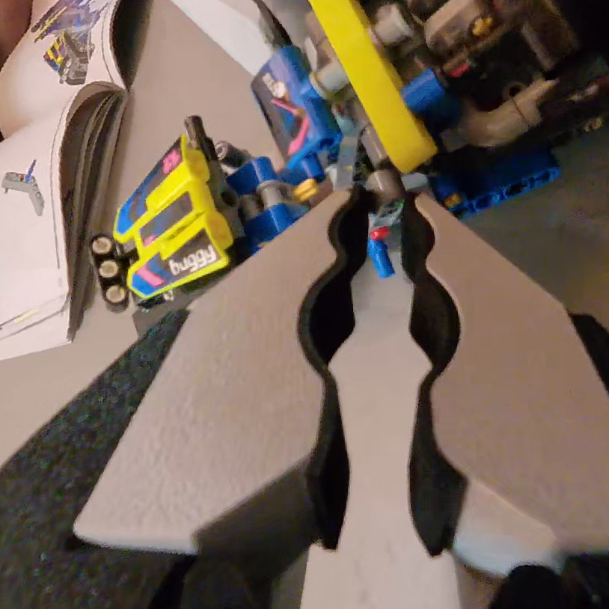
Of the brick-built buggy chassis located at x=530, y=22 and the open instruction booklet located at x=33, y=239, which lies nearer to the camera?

The brick-built buggy chassis

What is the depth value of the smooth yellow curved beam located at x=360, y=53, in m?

About 0.123 m

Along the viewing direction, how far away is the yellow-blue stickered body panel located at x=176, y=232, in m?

About 0.167 m

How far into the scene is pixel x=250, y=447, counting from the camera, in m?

About 0.077 m

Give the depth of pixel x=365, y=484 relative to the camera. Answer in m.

About 0.163 m

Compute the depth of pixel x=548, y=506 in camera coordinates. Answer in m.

About 0.066 m

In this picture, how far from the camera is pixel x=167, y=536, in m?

About 0.069 m

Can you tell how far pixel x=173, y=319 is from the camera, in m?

About 0.098 m

